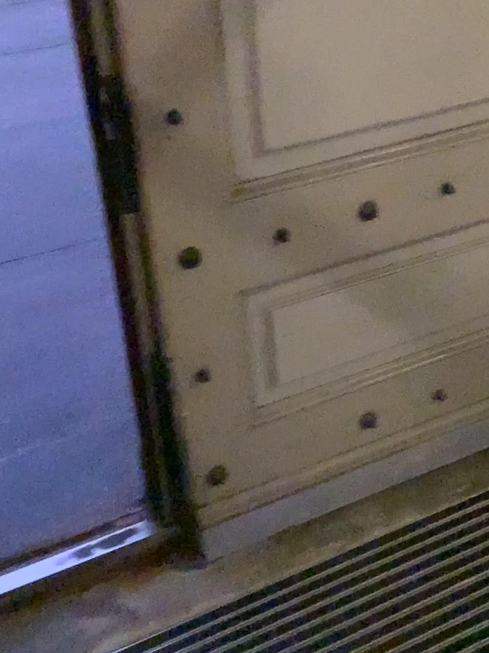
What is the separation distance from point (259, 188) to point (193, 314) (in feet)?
0.86

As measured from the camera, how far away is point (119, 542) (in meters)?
1.99

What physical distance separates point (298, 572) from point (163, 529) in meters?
0.30

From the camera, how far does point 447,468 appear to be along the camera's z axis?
2145mm

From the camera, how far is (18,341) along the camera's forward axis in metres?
2.72

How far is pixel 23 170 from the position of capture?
12.7 feet

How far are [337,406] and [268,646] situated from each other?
1.63ft

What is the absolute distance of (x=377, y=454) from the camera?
6.81ft

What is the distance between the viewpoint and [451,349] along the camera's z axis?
2.05 meters

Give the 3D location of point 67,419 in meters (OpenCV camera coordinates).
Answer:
(-0.45, 0.23, 2.38)

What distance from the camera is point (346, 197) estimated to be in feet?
5.68

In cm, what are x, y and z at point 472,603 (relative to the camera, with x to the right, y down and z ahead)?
(45, 54, 184)

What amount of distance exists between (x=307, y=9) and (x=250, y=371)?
710 mm

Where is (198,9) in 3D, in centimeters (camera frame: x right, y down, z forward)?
(-7, -50, 144)

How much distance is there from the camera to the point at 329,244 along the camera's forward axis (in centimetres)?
177

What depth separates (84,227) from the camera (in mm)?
3364

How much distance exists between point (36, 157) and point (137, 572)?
2.44 metres
